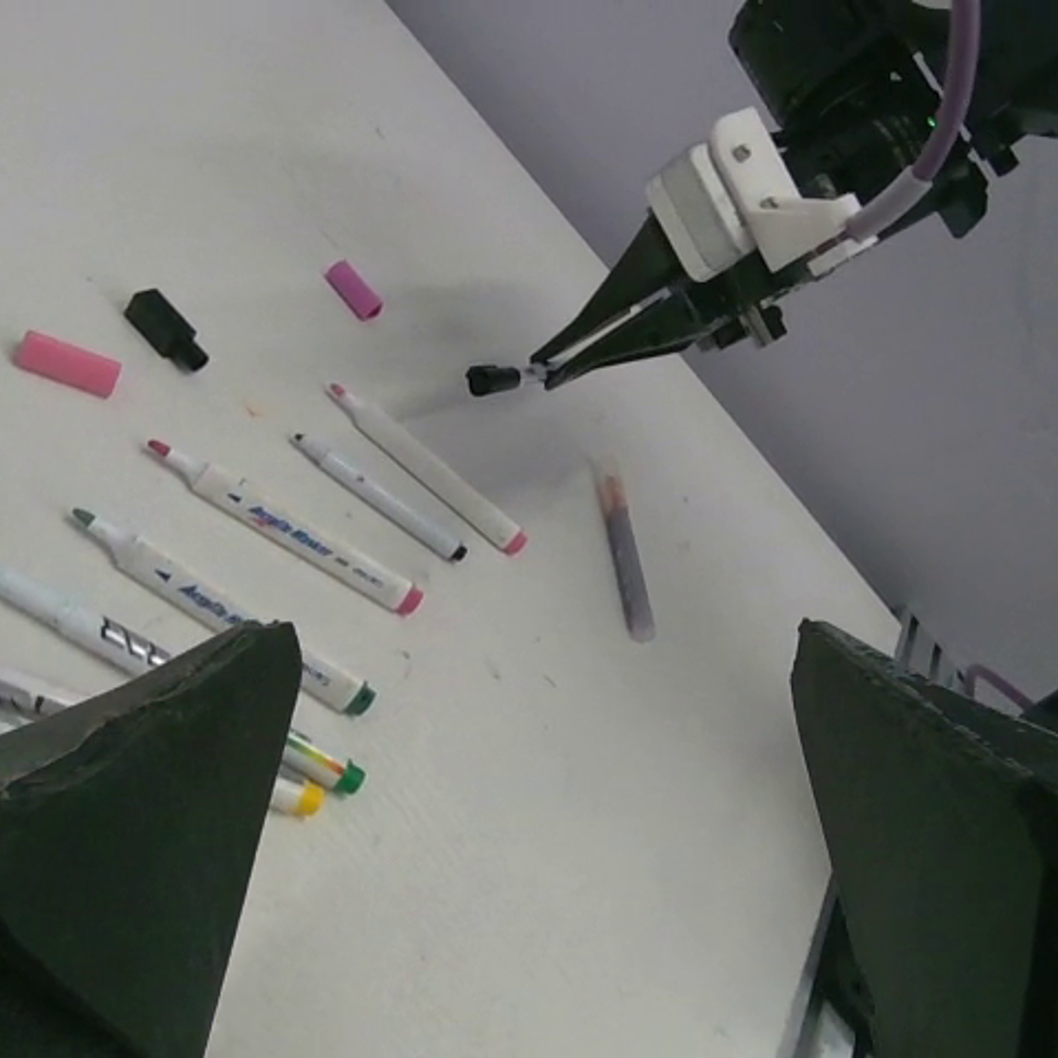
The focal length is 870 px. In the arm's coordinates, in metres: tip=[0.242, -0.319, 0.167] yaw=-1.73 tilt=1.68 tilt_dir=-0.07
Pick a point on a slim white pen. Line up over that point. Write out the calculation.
Slim white pen: at (212, 483)
Spot straight below the gripper: (197, 923)
Offset right in the image ≈ -0.044 m
Offset up in the image ≈ 0.138 m
Image right, in the arm's axes = (cos(yaw), sin(yaw)) = (cos(-1.73), sin(-1.73)) = (-0.159, -0.987)
Image up, in the arm's axes = (-sin(yaw), cos(yaw)) = (0.987, -0.159)
Move = offset right × image right + offset up × image up = -0.044 × (-0.159, -0.987) + 0.138 × (0.987, -0.159) = (0.143, 0.021) m
Target = tip + move = (0.242, -0.319) + (0.143, 0.021) = (0.385, -0.298) m
Distance to move = √(0.143² + 0.021²) = 0.145 m
Lined up before the move (within 0.02 m)? 0.145 ≥ 0.02, so no
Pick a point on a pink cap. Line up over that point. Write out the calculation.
Pink cap: at (49, 358)
Spot straight below the gripper: (197, 923)
Offset right in the image ≈ -0.109 m
Offset up in the image ≈ 0.153 m
Image right, in the arm's axes = (cos(yaw), sin(yaw)) = (cos(-1.73), sin(-1.73)) = (-0.159, -0.987)
Image up, in the arm's axes = (-sin(yaw), cos(yaw)) = (0.987, -0.159)
Move = offset right × image right + offset up × image up = -0.109 × (-0.159, -0.987) + 0.153 × (0.987, -0.159) = (0.168, 0.083) m
Target = tip + move = (0.242, -0.319) + (0.168, 0.083) = (0.410, -0.236) m
Distance to move = √(0.168² + 0.083²) = 0.187 m
Lined up before the move (within 0.02 m)? 0.187 ≥ 0.02, so no
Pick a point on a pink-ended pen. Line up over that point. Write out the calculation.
Pink-ended pen: at (609, 474)
Spot straight below the gripper: (197, 923)
Offset right in the image ≈ 0.151 m
Offset up in the image ≈ 0.301 m
Image right, in the arm's axes = (cos(yaw), sin(yaw)) = (cos(-1.73), sin(-1.73)) = (-0.159, -0.987)
Image up, in the arm's axes = (-sin(yaw), cos(yaw)) = (0.987, -0.159)
Move = offset right × image right + offset up × image up = 0.151 × (-0.159, -0.987) + 0.301 × (0.987, -0.159) = (0.273, -0.197) m
Target = tip + move = (0.242, -0.319) + (0.273, -0.197) = (0.515, -0.516) m
Distance to move = √(0.273² + (-0.197)²) = 0.337 m
Lined up before the move (within 0.02 m)? 0.337 ≥ 0.02, so no
